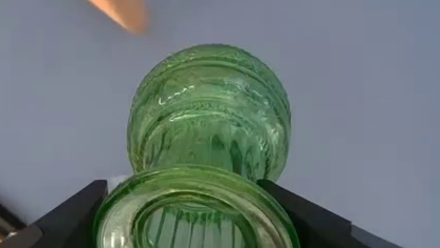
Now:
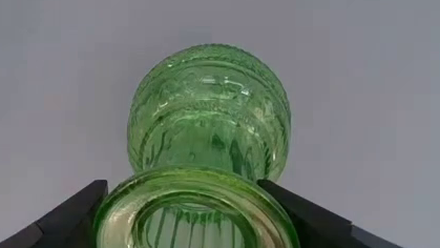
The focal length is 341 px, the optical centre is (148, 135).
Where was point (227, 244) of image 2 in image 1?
moved
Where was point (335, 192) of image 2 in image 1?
[420, 157]
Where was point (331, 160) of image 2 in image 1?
[427, 134]
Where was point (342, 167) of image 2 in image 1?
[432, 142]
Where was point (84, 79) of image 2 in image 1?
[300, 12]
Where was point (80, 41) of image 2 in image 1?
out of view
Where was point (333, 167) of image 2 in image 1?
[426, 139]
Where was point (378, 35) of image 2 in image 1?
out of view
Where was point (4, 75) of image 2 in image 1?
out of view
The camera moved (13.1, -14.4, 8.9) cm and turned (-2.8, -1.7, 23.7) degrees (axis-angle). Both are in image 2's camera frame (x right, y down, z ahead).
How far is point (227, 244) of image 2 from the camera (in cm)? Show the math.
Match in image 1: it moved, so can't triangulate
Depth ≈ 8.2 cm
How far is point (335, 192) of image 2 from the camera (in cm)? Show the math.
Match in image 1: (420, 157)
Lens distortion: too large to triangulate
Depth ≈ 23.1 cm
